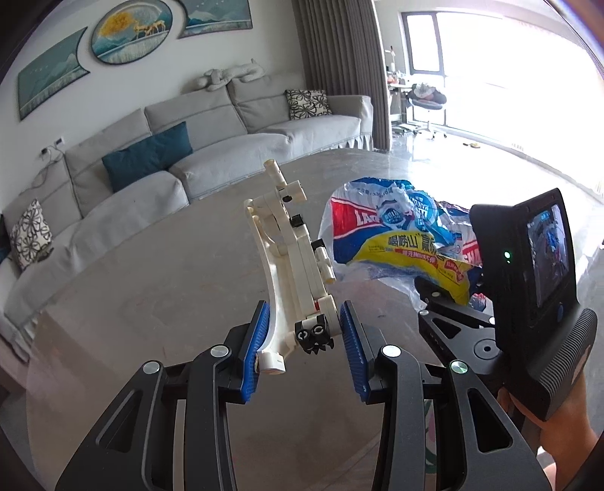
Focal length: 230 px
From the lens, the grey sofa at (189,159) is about 125.1 centimetres away.
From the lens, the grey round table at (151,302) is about 32.5 centimetres away.
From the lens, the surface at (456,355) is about 9.8 centimetres away.
